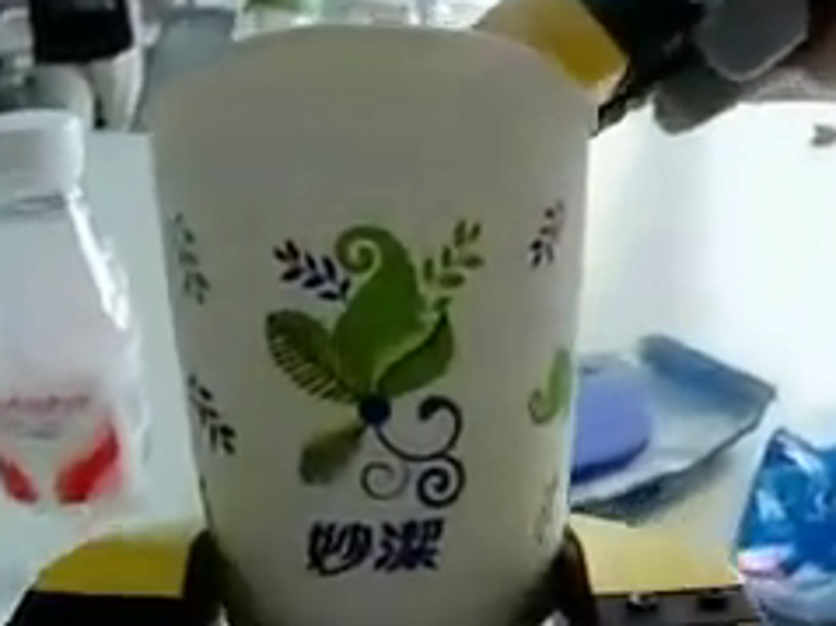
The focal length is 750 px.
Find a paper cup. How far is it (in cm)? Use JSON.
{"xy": [372, 190], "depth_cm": 8.0}
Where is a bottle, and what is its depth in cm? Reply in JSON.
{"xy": [54, 316], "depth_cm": 19.0}
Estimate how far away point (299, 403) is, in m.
0.08
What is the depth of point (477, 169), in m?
0.08
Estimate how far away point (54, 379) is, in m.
0.19
